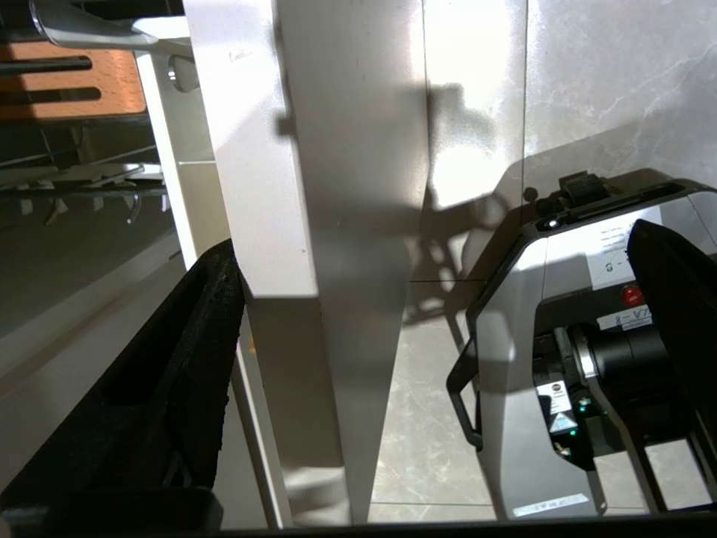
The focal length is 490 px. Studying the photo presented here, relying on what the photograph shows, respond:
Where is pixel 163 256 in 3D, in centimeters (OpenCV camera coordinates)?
(-17.7, -1.1, 46.0)

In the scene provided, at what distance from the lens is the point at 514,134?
0.835 m

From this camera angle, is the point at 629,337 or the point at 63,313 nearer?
the point at 63,313

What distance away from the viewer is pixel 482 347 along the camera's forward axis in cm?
73.4

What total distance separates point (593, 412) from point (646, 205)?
0.416 metres

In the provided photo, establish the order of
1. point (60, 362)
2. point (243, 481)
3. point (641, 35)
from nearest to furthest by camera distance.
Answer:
point (60, 362)
point (243, 481)
point (641, 35)

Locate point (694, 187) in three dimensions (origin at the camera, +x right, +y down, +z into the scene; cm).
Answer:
(43.8, -10.7, 59.6)

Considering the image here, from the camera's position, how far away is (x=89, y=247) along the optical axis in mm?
435

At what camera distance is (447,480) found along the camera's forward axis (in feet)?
3.855

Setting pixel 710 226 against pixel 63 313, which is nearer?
pixel 63 313

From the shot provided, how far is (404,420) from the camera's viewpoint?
1121 mm

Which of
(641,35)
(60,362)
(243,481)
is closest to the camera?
(60,362)

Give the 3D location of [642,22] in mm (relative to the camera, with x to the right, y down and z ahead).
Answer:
(453, -394, 738)

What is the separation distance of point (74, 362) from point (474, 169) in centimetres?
70.7

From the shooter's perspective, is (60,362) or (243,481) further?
(243,481)

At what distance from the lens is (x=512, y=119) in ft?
2.710

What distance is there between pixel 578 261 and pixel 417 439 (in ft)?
2.190

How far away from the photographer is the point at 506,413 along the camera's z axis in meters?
0.758

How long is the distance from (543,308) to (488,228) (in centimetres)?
26.9

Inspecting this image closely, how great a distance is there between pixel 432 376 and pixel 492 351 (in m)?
0.355

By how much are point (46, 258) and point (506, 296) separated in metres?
0.537

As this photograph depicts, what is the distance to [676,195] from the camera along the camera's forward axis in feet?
1.952

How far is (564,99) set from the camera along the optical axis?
2.624 ft
